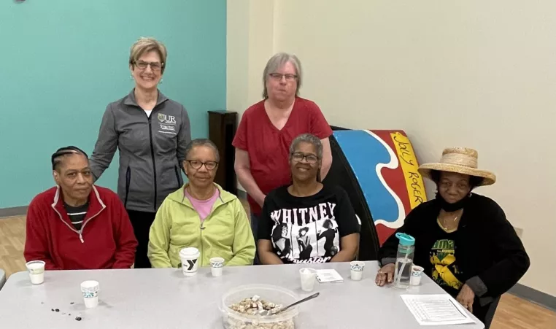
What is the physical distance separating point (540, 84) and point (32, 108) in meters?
4.32

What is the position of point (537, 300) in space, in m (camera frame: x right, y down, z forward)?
(1.71, 0.90, 3.07)

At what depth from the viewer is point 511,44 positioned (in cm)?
303

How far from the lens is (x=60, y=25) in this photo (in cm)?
450

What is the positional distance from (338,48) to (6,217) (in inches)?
142

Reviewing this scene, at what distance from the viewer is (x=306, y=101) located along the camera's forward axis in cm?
250

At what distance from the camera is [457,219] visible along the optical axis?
1967mm

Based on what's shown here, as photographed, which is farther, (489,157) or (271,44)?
(271,44)

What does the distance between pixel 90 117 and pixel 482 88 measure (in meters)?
3.72

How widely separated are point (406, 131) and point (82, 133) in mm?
3233

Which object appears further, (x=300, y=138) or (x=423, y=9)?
(x=423, y=9)

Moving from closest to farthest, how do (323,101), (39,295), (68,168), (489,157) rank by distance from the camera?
(39,295), (68,168), (489,157), (323,101)

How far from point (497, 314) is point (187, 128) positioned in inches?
88.0

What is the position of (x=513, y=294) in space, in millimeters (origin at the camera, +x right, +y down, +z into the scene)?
(1618, 893, 3207)

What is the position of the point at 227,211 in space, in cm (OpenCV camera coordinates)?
(-23, 21, 209)

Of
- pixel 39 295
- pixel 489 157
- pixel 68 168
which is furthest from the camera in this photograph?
pixel 489 157

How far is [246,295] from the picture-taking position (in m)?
1.56

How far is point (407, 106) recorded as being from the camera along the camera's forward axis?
375 centimetres

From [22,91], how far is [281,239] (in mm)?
3560

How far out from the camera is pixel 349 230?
2100 millimetres

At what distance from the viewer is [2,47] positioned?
4289 mm

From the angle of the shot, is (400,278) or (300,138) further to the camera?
(300,138)

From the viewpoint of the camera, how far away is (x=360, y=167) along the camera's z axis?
10.9 ft
